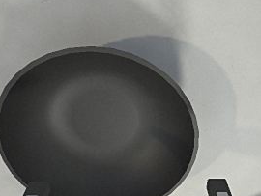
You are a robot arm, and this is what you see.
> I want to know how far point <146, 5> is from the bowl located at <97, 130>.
That's roughly 4.1 inches.
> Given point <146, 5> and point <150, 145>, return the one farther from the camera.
Point <150, 145> is farther.
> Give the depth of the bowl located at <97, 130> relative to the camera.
About 8.6 inches.
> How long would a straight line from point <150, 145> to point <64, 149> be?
Roughly 2.9 inches.
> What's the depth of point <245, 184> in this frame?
That's 9.5 inches.
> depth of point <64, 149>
I'd say 8.7 inches.
